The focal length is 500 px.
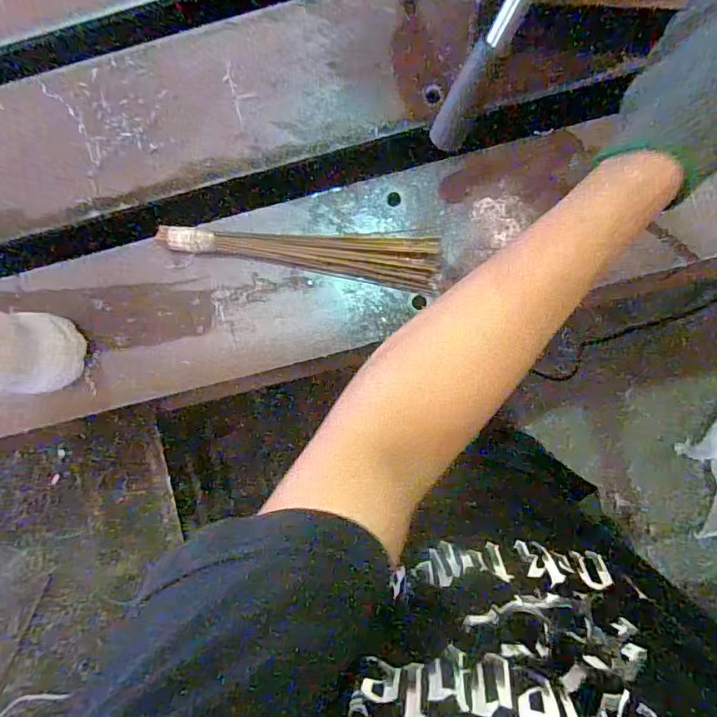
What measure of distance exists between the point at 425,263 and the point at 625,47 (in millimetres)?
222

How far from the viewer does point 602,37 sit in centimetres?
35.9

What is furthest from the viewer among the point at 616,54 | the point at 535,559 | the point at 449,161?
the point at 449,161

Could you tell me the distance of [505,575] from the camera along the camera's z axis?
12.08 inches

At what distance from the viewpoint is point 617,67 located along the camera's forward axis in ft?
1.206

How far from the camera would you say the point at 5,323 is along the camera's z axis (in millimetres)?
403

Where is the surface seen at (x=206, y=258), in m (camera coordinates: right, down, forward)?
(-0.140, -0.093, 0.474)

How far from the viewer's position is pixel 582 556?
0.324 metres

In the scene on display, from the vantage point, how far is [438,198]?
18.03 inches

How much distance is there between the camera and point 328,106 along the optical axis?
47.4 centimetres

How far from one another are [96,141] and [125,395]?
24.4 centimetres

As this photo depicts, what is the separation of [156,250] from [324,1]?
0.283 metres

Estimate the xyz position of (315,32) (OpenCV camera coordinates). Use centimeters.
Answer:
(-4.0, -30.8, 47.3)

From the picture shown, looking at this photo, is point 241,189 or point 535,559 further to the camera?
point 241,189

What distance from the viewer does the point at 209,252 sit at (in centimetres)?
47.2

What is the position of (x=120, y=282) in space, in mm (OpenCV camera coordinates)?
(-220, -71, 482)

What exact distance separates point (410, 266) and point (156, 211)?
24.5 centimetres

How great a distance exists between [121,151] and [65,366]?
0.208 m

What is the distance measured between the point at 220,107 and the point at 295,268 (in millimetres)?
170

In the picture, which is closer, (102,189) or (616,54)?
(616,54)

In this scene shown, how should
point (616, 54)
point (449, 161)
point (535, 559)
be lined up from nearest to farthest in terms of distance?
point (535, 559) → point (616, 54) → point (449, 161)

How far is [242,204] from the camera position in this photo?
1.558 ft

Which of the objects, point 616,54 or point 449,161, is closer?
point 616,54
